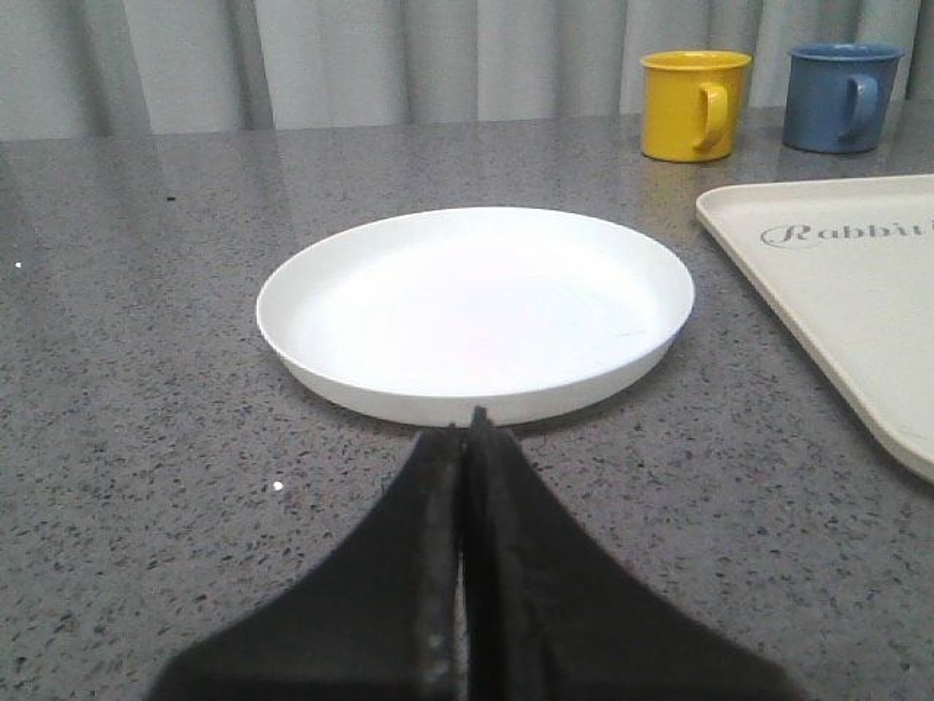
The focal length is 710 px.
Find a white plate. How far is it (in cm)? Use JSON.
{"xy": [423, 317], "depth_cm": 33.2}
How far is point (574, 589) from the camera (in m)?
0.073
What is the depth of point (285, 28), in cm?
67.8
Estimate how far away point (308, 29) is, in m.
0.678
